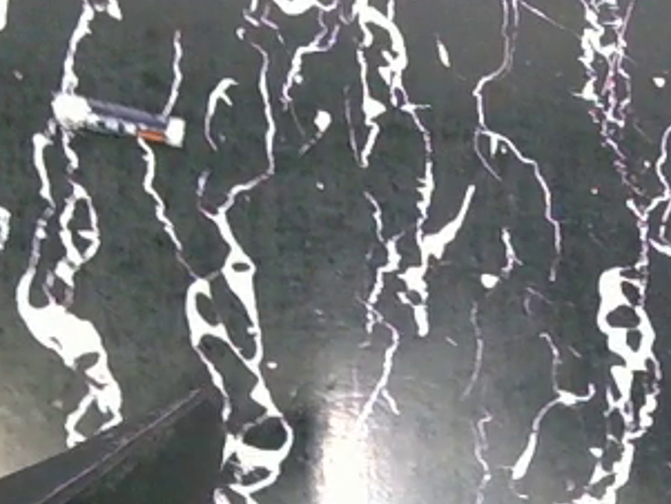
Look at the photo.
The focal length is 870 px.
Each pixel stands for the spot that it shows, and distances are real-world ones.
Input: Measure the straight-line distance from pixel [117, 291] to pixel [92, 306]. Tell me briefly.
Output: Around 0.4 inches, point to point.
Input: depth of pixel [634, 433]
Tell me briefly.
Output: Pixel [634, 433] sits about 13.6 inches away.
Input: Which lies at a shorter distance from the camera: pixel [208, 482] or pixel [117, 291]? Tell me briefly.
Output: Pixel [208, 482].
